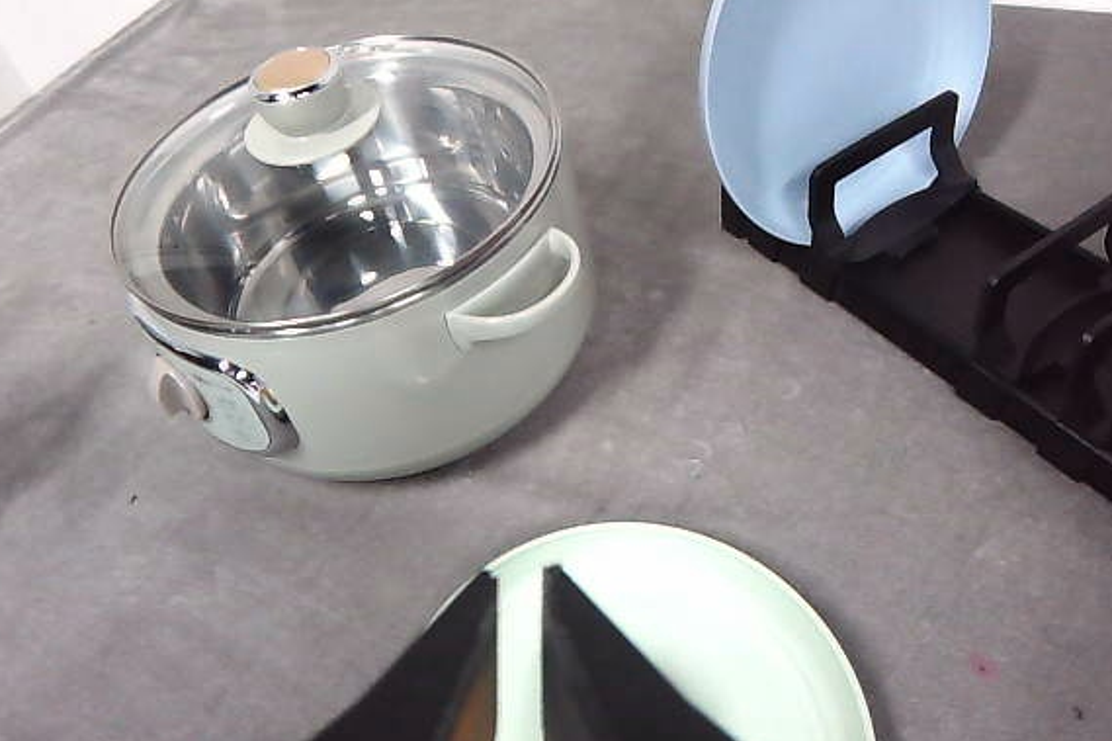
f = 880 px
estimated width of the steamer (cm) = 22.5
sensor-to-green plate located at (757, 683) distance (cm) = 38.5
